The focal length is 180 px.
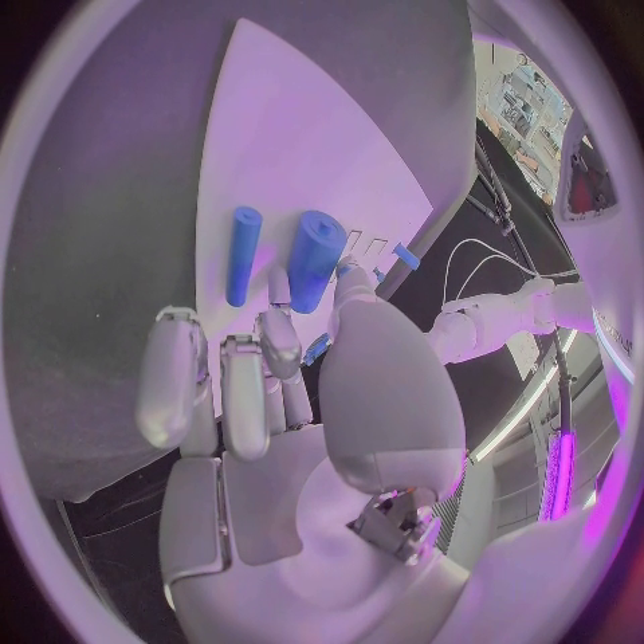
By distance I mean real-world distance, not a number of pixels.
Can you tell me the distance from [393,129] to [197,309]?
6.82 inches

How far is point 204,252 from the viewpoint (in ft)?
0.27

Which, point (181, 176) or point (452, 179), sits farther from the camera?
point (452, 179)

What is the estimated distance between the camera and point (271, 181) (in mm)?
80

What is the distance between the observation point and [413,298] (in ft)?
2.39

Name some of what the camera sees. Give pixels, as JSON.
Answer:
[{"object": "smooth blue cylinder", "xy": [317, 259]}]

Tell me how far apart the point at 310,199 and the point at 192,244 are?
73 mm

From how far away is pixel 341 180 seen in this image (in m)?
0.11

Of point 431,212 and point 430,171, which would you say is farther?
point 431,212

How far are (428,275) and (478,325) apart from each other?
16.80 inches

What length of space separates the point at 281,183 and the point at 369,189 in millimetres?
86

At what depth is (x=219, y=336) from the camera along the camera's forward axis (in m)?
0.14

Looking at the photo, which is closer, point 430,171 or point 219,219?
point 219,219

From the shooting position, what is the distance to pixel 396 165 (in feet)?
0.43

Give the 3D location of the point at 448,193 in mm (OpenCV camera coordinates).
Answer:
(294, -225, 297)

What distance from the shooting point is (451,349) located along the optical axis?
306 millimetres

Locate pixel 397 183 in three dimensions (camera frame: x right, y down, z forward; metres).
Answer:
(0.083, -0.111, 0.151)

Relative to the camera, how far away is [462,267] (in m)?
0.57
